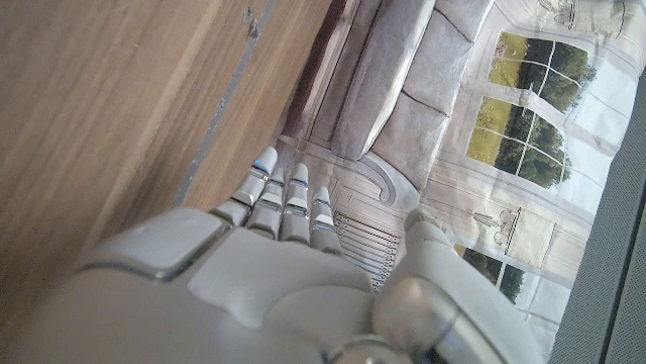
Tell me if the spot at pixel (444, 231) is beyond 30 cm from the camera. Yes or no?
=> yes
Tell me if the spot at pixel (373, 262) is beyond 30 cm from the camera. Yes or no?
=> yes
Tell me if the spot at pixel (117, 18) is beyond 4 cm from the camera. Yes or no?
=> yes
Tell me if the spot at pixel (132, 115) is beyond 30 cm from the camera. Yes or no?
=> no
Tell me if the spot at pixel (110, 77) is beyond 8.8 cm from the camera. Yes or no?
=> yes
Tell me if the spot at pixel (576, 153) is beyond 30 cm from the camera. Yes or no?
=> yes
